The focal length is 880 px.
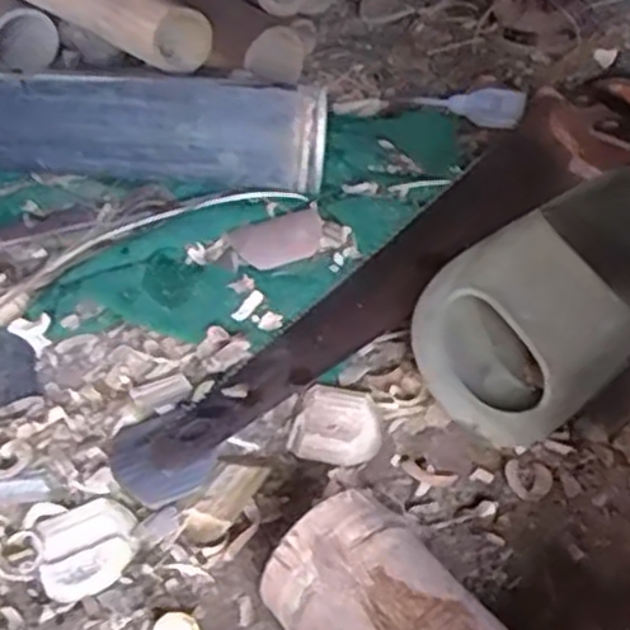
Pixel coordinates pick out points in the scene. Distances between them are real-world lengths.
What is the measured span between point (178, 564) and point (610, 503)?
224 millimetres

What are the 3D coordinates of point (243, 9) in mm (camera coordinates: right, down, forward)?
(-61, -261, 753)

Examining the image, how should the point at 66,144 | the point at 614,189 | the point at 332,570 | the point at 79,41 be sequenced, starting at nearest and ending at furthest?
the point at 332,570
the point at 614,189
the point at 66,144
the point at 79,41

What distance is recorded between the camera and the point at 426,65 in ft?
2.619

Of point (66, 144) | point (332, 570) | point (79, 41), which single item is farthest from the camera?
point (79, 41)

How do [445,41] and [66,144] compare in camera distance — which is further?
[445,41]

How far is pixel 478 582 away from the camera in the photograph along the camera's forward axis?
42.9 cm

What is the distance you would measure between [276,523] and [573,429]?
17.5 centimetres

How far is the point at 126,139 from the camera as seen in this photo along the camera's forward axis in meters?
0.608

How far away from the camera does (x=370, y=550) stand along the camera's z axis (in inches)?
15.60

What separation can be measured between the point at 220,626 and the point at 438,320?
194 mm

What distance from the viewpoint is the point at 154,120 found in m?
0.603

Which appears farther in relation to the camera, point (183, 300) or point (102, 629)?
point (183, 300)

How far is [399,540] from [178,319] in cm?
21.3

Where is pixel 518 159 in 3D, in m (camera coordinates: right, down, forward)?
(0.153, -0.117, 0.651)

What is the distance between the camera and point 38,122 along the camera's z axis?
61.1cm

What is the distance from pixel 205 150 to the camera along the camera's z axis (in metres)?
0.605

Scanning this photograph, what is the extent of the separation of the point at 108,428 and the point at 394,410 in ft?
0.528

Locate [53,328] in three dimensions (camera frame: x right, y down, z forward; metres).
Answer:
(-0.158, 0.008, 0.546)

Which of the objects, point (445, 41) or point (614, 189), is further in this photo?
point (445, 41)

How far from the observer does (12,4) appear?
0.749 meters

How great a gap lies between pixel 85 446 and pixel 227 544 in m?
0.102

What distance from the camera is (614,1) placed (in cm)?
84.9
